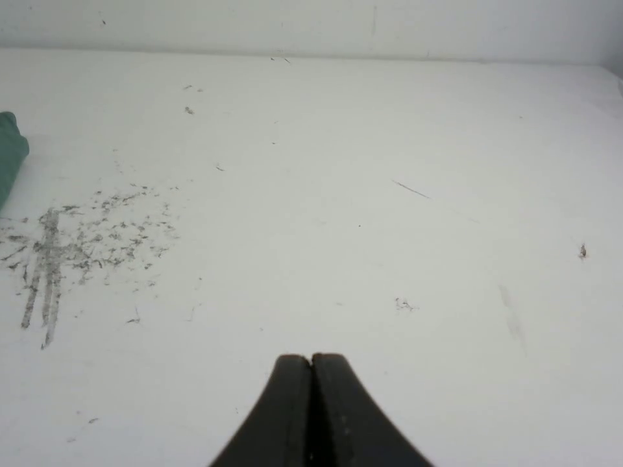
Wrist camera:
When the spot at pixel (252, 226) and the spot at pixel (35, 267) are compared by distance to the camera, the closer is the spot at pixel (35, 267).
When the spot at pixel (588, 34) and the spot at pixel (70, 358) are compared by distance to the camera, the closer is the spot at pixel (70, 358).
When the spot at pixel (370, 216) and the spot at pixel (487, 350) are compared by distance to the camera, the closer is the spot at pixel (487, 350).
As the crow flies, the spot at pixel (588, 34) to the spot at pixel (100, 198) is 61.4 centimetres.
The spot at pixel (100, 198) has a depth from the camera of 43.4 centimetres.
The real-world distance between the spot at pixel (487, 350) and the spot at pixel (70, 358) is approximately 23.2 centimetres.
